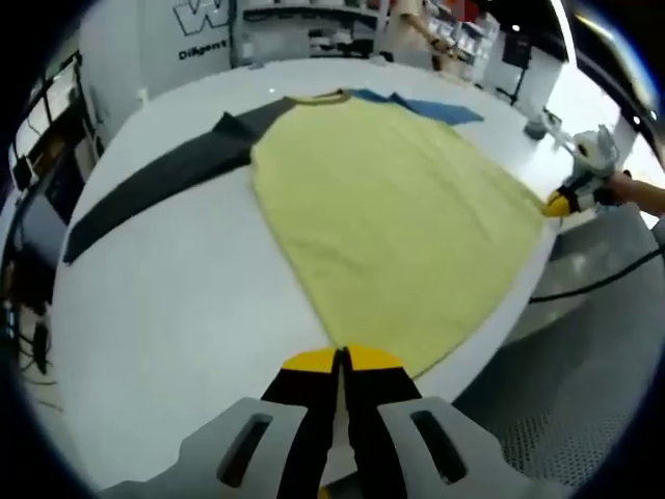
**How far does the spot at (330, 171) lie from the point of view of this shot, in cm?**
About 21.6 centimetres.

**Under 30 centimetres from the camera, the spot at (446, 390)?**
Yes.

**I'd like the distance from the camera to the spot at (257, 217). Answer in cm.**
About 17.7 centimetres.

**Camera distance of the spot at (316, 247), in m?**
About 0.164 metres.

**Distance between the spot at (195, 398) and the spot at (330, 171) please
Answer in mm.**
About 229 millimetres.

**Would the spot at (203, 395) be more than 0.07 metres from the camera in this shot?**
Yes.

